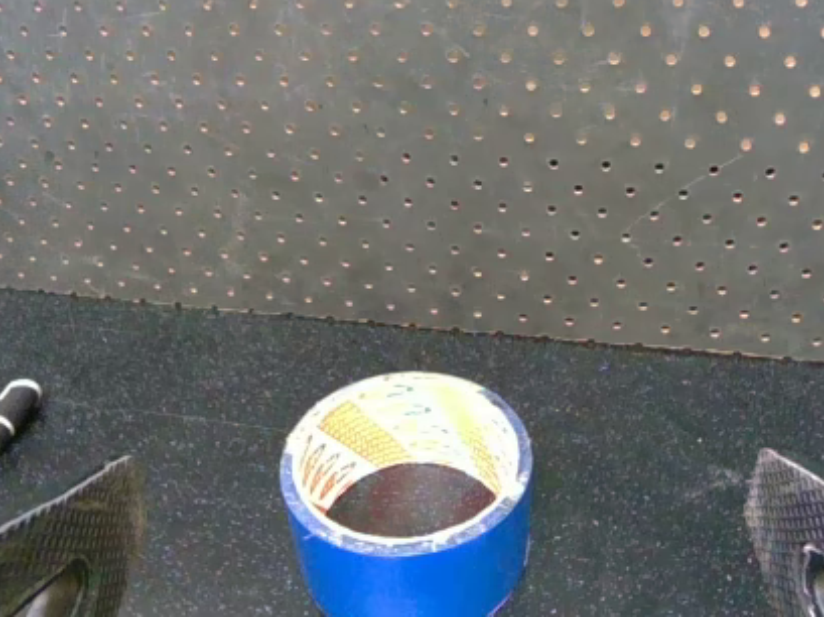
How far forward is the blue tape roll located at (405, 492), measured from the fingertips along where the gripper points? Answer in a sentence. In the pointing direction, the distance still to close between the jaws and the blue tape roll located at (405, 492) is 0.133 meters.
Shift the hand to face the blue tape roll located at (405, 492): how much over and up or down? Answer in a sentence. Depth aside, aligning with the blue tape roll located at (405, 492) needs a move of 0.020 meters to the left and 0.153 meters down.
